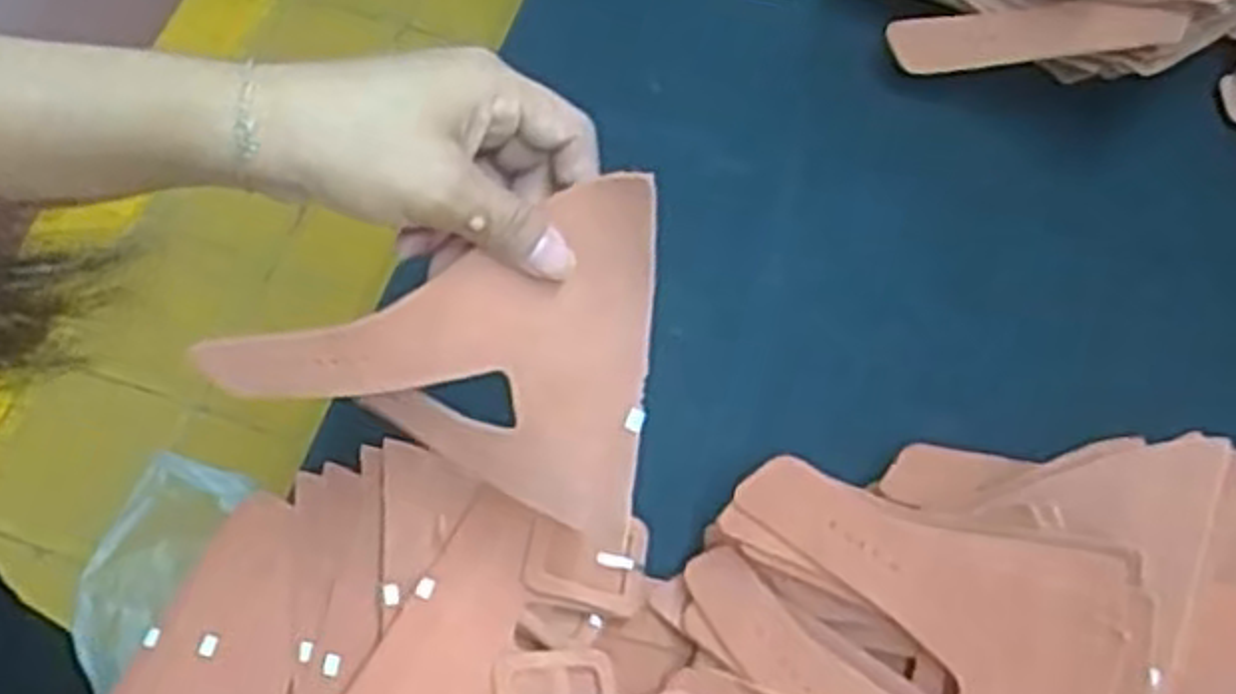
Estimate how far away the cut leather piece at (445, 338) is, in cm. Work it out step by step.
Edge pixels: (193, 355), (650, 355)
Actual size ≈ 17.0 cm
Size in the image = 650 − 193 = 457 px
Focal length ≈ 1220 px
Distance = focal length × actual size / size in the image = 1220 × 17.0 / 457 = 45.4 cm
